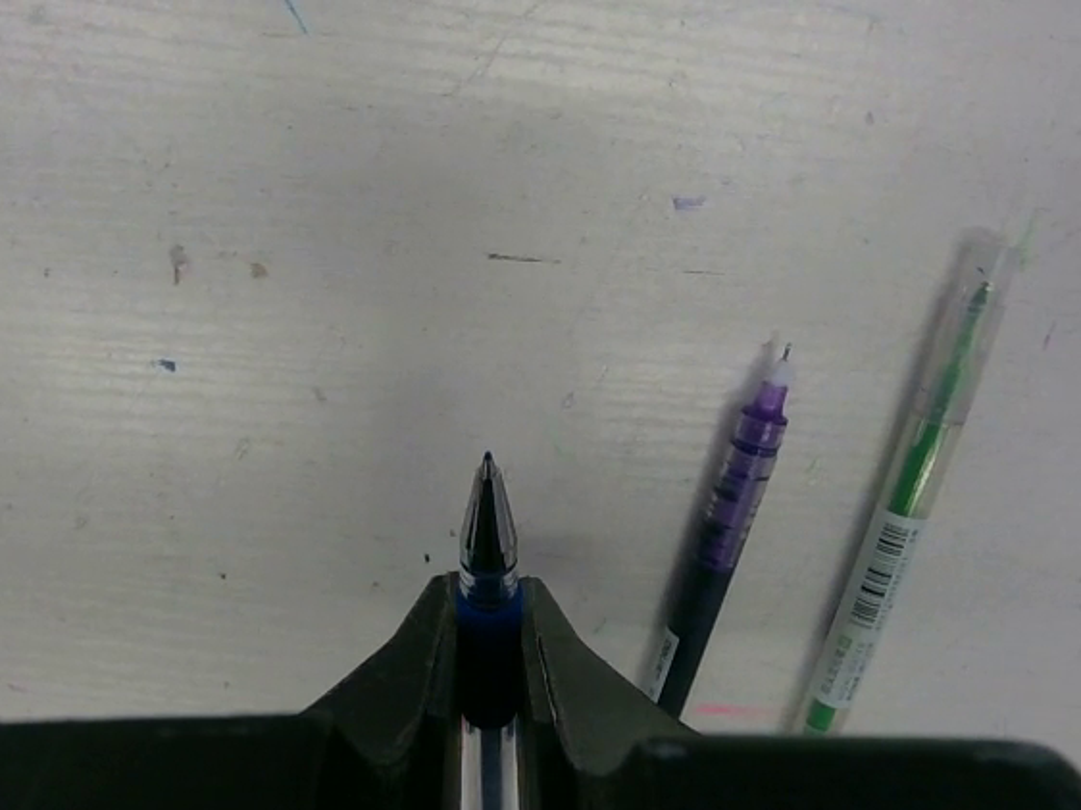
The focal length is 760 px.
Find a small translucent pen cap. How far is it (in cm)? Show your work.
Location: (970, 316)
Edge pixels: (934, 423), (997, 235)
Span in the image = sqrt((997 - 934)^2 + (423 - 235)^2) = 198 px
Real span: about 3.6 cm
Distance from the camera = focal length * real span / span in the image = 760 * 3.6 / 198 = 13.8 cm
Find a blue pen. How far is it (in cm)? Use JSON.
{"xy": [487, 597], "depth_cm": 12.6}
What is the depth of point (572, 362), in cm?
14.8
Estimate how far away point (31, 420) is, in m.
0.154
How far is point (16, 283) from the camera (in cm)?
14.4
